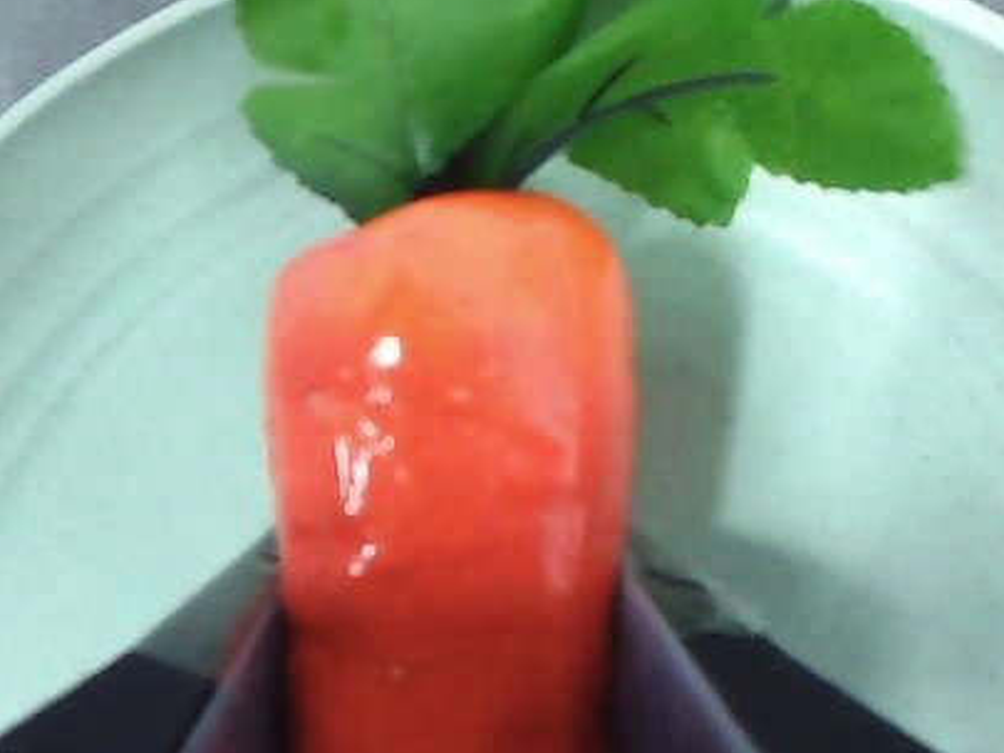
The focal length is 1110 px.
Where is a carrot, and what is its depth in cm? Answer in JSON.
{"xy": [452, 404], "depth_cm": 10.4}
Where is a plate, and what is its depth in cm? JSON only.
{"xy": [938, 409], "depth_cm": 13.5}
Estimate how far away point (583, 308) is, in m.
0.110
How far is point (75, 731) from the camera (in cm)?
8.3
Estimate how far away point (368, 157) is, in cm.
12.2
